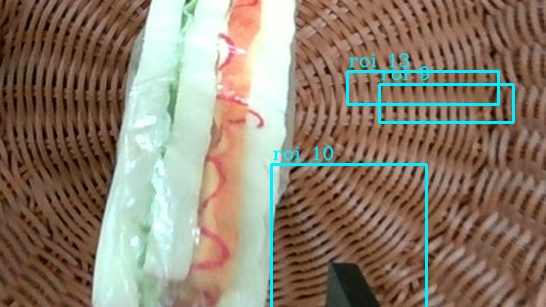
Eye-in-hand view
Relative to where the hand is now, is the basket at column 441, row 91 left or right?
Right.
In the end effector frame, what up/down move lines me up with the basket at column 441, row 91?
3.3 centimetres up.
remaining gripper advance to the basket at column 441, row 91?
10.0 centimetres.
